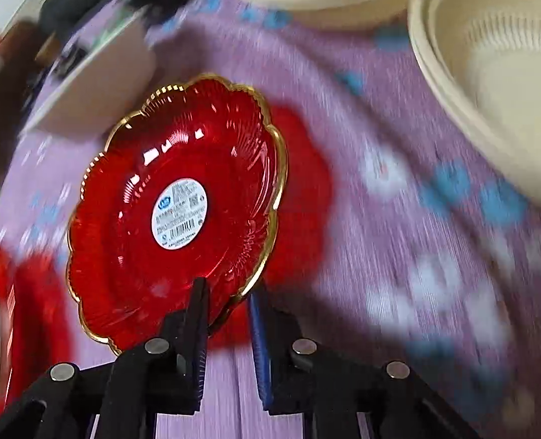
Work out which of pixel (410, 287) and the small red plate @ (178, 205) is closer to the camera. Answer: Pixel (410, 287)
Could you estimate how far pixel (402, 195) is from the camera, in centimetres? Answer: 11.2 cm
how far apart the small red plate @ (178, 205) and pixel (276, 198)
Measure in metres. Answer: 0.078 m
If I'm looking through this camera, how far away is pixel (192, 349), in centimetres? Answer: 8.0 cm
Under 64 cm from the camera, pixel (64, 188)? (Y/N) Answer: Y
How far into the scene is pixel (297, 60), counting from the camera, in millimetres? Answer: 150 mm
